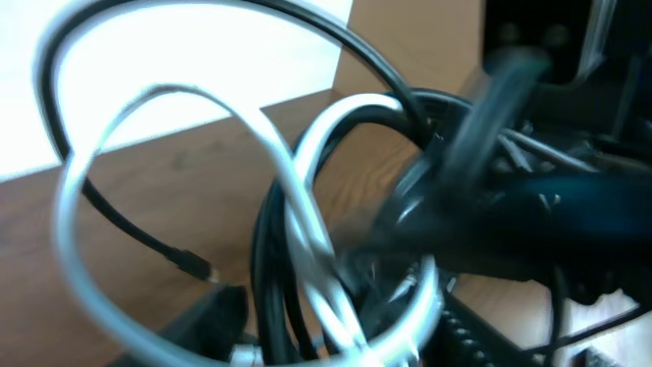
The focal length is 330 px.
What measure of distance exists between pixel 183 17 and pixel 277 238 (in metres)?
0.561

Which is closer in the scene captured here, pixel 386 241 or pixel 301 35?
pixel 386 241

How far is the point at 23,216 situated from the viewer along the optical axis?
411 millimetres

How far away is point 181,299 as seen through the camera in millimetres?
385

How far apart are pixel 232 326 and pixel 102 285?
383mm

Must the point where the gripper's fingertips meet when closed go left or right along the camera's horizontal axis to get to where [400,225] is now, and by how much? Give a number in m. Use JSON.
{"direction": "right", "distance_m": 0.021}

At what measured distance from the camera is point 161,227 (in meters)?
0.453

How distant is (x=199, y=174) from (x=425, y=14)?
60.5 cm

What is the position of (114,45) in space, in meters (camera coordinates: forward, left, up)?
(0.467, 0.305, 0.198)

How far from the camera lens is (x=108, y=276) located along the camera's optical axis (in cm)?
38.1

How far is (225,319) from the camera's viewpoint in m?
0.074

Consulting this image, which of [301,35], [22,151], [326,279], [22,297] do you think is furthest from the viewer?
[301,35]

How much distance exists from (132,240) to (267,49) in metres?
0.468

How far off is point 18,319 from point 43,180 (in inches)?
8.45

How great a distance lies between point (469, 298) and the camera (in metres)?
0.502

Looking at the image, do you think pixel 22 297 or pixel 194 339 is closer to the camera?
pixel 194 339

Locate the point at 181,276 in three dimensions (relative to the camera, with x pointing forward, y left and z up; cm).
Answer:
(40.6, 18.1, -11.4)

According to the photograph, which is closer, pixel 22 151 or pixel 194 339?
pixel 194 339

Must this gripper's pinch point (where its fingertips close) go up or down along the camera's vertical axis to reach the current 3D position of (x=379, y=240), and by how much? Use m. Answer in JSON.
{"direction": "up", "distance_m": 0.018}

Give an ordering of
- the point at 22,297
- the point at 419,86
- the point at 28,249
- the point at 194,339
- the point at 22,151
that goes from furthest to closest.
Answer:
the point at 419,86 → the point at 22,151 → the point at 28,249 → the point at 22,297 → the point at 194,339

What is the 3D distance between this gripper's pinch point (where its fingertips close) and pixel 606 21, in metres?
0.136

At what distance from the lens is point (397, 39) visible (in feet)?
2.662

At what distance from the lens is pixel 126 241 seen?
0.424 metres

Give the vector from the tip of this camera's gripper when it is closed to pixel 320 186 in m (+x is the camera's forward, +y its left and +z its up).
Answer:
(0.523, 0.014, 0.030)

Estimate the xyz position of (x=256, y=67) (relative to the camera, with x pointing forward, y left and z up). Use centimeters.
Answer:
(70.7, 15.5, 24.9)

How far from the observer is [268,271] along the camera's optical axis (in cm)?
8.8

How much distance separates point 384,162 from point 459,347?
0.700 metres
